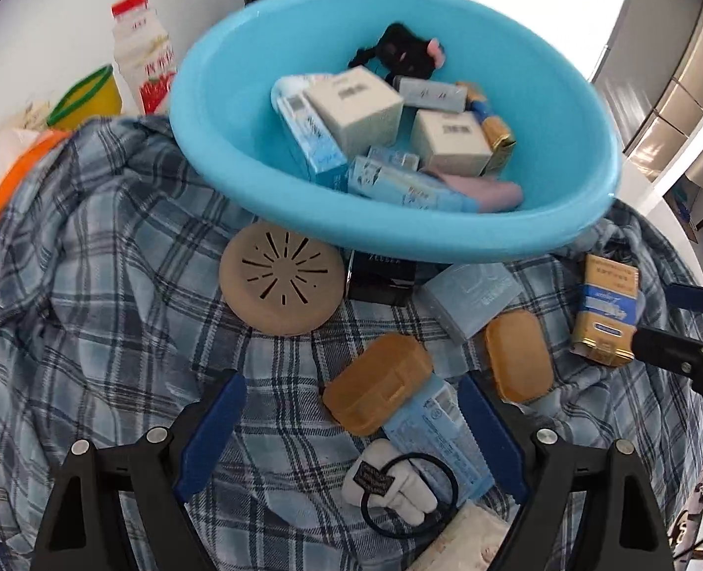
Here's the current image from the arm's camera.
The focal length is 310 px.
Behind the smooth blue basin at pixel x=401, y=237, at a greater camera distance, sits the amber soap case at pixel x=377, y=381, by 0.05 m.
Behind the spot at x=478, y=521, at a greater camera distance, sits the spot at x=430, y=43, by 0.09 m.
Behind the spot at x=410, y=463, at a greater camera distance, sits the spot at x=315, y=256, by 0.04 m.
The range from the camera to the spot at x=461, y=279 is 0.16 m.
